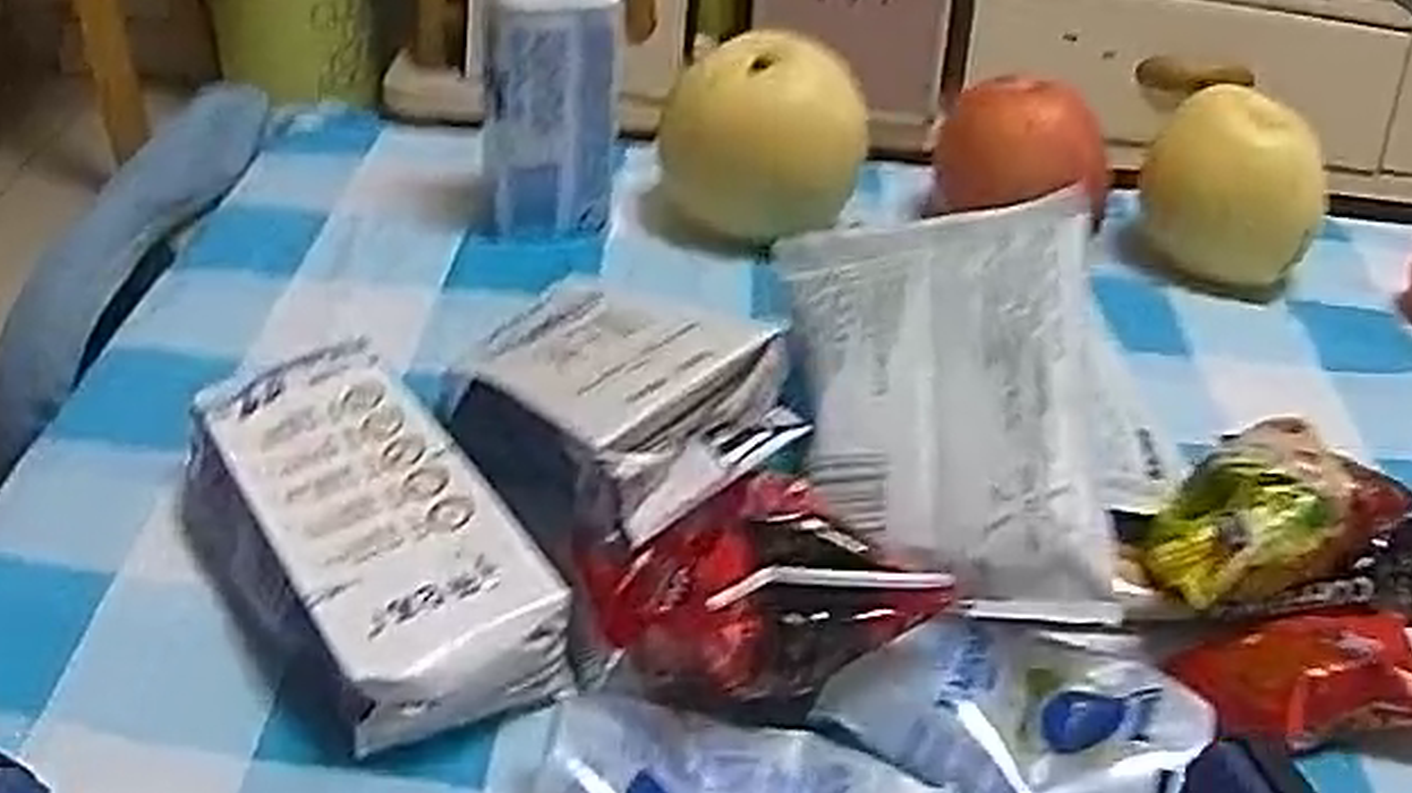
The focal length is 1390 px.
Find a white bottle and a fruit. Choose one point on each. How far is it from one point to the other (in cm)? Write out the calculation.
White bottle: pixel (549, 7), depth ≈ 48.6 cm
Fruit: pixel (764, 130), depth ≈ 51.0 cm
Difference across the image ≈ 8.9 cm
Depth difference = 51.0 - 48.6 = 2.4 cm
Straight-line distance = √(difference across the image² + depth difference²) = √(8.9² + 2.4²) = 9.2 cm
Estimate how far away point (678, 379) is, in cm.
32.3
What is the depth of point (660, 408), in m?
0.32
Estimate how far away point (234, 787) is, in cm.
30.1
